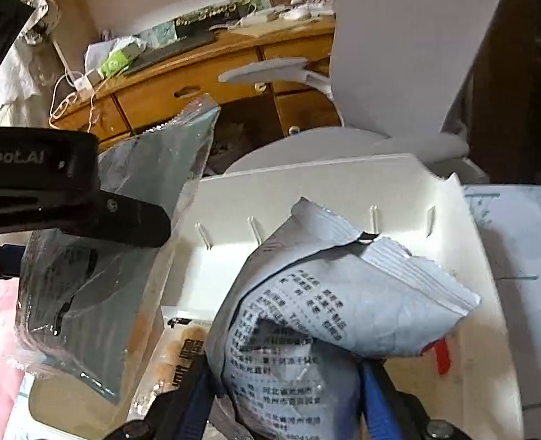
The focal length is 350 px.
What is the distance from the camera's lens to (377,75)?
2.045 ft

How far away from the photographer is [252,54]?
0.865 metres

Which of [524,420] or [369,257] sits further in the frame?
[524,420]

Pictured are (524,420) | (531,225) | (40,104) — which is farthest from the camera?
(40,104)

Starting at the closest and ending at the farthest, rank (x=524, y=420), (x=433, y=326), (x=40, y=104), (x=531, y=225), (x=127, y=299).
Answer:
(x=433, y=326), (x=127, y=299), (x=524, y=420), (x=531, y=225), (x=40, y=104)

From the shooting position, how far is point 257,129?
56.55 inches

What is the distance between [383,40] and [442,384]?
2.004 feet

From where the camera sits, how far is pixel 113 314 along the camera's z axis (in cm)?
13.2

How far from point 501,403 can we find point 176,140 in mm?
209

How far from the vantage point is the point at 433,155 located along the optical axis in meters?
0.377

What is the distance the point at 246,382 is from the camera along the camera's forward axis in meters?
0.100

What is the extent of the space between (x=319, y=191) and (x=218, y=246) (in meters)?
0.126

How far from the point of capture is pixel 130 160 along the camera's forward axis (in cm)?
16.1

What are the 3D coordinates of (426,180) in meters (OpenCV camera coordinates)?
(0.131, -0.037, 0.272)

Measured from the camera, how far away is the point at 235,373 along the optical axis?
0.102 metres

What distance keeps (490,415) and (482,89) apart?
2.097ft

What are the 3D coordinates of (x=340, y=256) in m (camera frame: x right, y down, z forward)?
(0.022, 0.011, 0.109)

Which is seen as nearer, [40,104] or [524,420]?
[524,420]

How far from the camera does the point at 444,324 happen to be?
8.7cm

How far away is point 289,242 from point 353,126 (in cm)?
78.2

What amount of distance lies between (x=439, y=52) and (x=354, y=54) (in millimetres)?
258

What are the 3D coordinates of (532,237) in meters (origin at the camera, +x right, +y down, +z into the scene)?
(0.254, 0.007, 0.268)

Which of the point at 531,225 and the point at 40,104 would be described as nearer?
the point at 531,225
